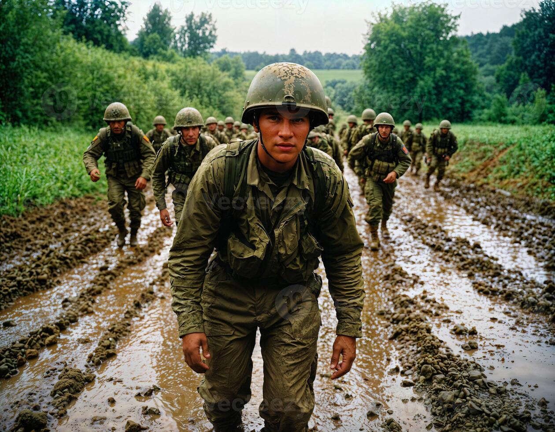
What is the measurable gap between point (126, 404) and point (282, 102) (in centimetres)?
283

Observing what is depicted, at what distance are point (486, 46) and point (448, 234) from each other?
82.7 m

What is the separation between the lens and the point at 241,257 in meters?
2.27

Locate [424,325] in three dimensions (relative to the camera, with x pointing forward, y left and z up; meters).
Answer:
(4.65, -1.68, -1.25)

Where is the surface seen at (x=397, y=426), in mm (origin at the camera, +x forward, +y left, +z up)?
(3158, -934, -1635)

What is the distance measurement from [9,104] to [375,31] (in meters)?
39.7

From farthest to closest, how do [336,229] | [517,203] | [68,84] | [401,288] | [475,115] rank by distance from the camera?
[475,115]
[68,84]
[517,203]
[401,288]
[336,229]

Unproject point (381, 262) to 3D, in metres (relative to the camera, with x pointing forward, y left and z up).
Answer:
(6.99, -1.78, -0.81)

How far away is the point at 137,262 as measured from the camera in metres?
6.94

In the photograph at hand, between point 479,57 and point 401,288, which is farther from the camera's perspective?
point 479,57

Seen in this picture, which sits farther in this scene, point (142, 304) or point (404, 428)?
point (142, 304)

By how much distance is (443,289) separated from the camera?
5.82 m

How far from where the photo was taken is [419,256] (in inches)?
284

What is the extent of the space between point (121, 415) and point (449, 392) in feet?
8.91

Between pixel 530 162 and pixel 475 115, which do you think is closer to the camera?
pixel 530 162

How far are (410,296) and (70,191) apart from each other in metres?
8.78

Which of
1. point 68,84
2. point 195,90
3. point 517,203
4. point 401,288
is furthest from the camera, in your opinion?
point 195,90

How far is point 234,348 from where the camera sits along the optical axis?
2.47m

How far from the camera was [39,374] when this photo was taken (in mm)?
3818

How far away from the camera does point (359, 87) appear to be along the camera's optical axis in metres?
46.8

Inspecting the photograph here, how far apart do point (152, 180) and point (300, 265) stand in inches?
172

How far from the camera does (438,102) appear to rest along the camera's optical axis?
42375mm

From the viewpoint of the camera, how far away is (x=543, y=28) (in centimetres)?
2681
